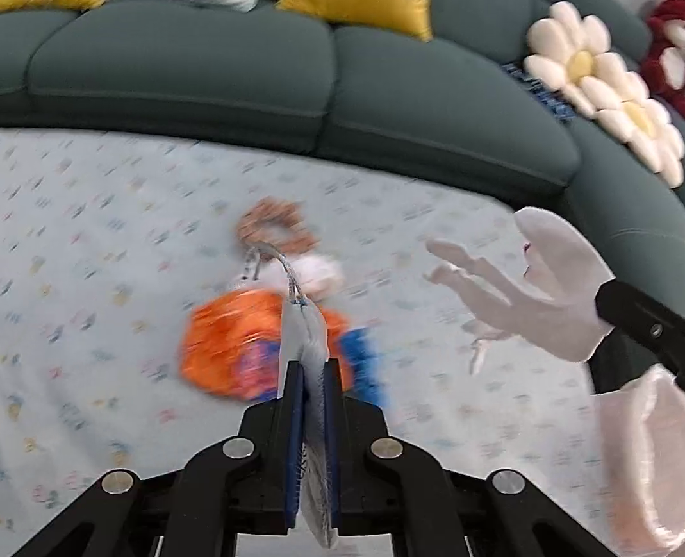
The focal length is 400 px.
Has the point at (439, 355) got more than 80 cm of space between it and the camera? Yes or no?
No.

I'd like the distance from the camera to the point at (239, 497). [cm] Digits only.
6.8

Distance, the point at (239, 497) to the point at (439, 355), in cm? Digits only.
31.4

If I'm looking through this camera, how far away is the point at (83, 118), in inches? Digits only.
26.7

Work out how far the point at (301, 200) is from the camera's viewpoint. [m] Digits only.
0.423

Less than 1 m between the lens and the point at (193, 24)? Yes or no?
Yes.

